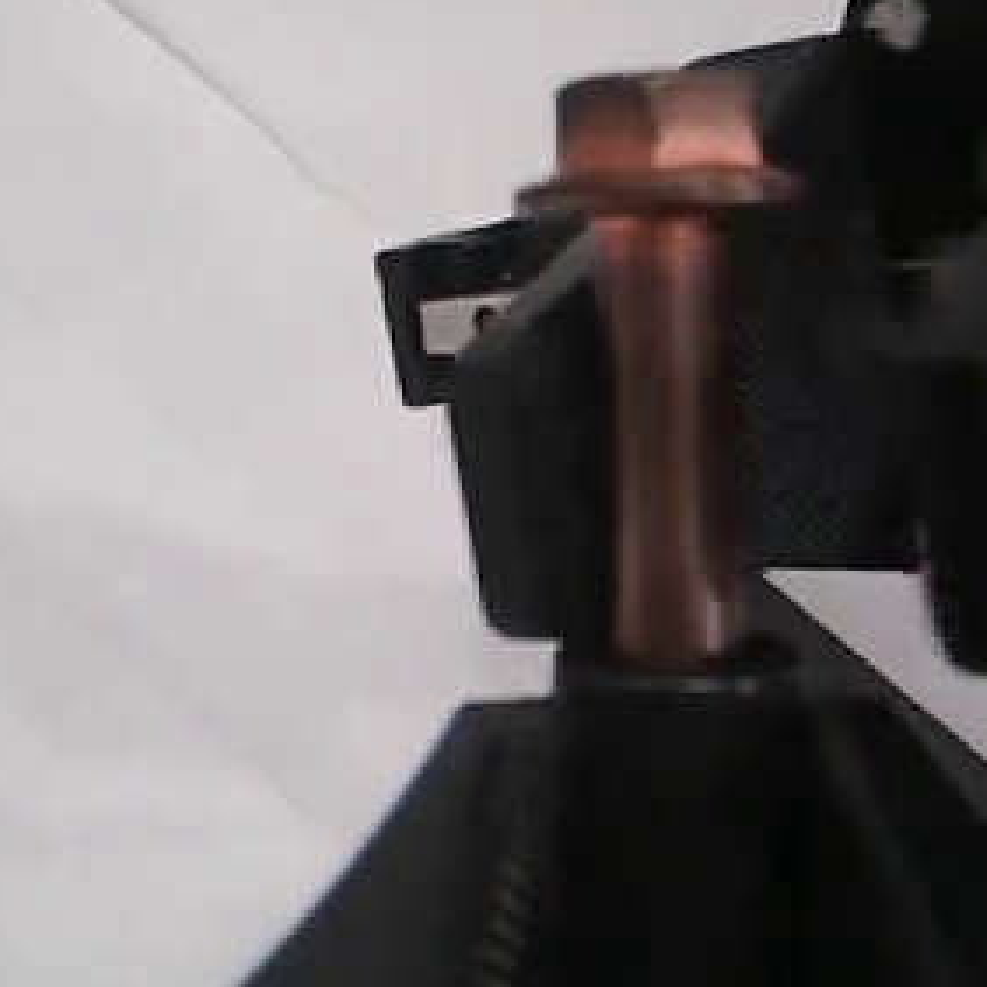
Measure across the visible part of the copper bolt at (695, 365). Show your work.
Actual span ~ 3.5 cm
Edge pixels: (652, 74), (734, 628)
Span in the image = sqrt((734 - 652)**2 + (628 - 74)**2) = 560 px
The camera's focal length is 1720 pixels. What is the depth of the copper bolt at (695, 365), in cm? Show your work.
Depth = focal length * actual span / span in the image = 1720 * 3.5 / 560 = 10.8 cm
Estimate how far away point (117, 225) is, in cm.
68.6
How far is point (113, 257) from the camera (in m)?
0.667
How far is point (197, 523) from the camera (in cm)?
57.8
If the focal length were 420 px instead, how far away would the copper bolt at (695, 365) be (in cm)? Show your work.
Depth = focal length * actual span / span in the image = 420 * 3.5 / 560 = 2.6 cm
